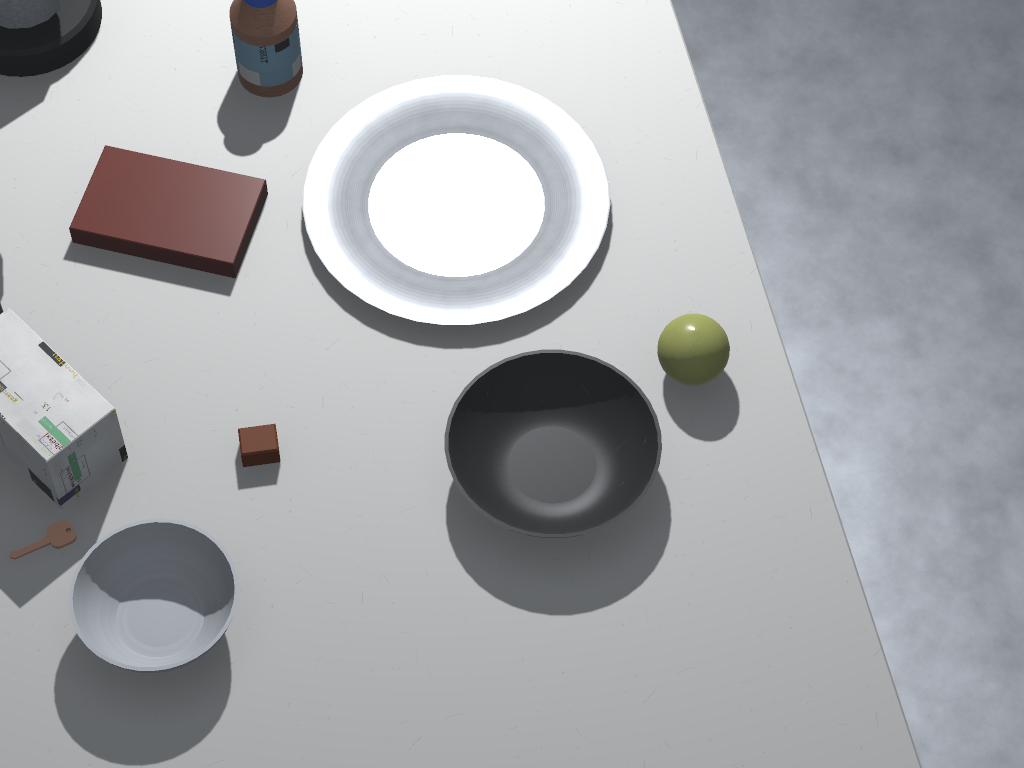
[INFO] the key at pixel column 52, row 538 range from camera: 178 centimeters.
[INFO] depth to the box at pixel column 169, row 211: 192 centimeters.
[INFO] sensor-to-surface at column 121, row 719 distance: 171 centimeters.
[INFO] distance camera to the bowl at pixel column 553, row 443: 183 centimeters.
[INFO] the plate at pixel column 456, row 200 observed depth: 195 centimeters.
